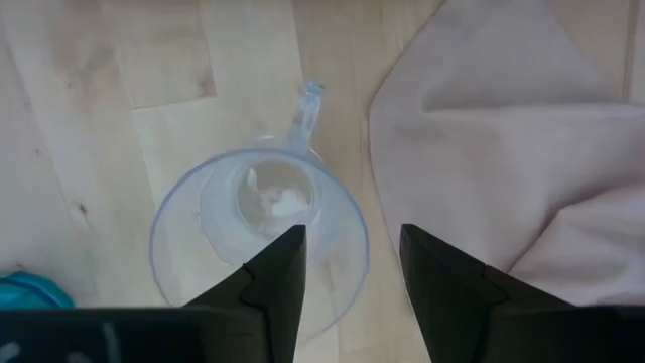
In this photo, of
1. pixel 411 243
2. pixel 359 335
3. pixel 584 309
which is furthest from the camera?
pixel 359 335

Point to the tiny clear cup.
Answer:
[260, 235]

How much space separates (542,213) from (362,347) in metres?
0.143

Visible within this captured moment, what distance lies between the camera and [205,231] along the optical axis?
190 mm

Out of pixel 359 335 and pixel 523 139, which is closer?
pixel 523 139

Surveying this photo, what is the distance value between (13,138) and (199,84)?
101mm

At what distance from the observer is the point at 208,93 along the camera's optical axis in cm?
17.3

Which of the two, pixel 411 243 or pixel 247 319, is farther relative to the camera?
pixel 411 243

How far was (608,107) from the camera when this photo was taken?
0.176 meters

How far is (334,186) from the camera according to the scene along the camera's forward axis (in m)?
0.189

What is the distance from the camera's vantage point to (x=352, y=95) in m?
0.180

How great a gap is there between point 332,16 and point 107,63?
11.8 centimetres

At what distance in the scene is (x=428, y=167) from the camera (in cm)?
18.0

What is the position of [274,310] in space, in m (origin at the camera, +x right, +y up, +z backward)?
(-0.010, -0.025, -0.064)

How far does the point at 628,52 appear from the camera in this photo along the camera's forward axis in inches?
7.42

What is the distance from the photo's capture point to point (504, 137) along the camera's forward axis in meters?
0.174

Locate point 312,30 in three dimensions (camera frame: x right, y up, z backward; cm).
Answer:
(-0.6, 8.1, -17.1)

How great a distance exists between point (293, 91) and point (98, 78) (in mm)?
101
